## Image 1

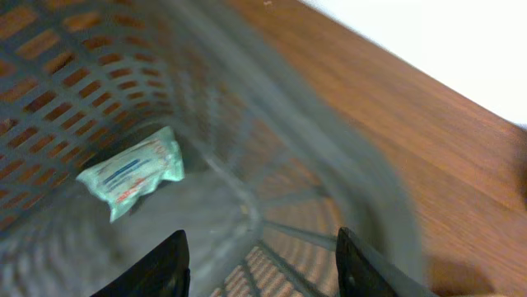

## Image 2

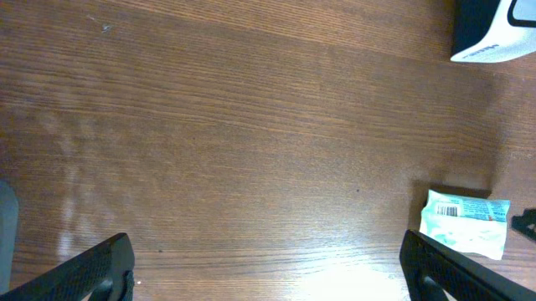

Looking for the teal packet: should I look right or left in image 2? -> Right
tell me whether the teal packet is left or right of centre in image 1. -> Left
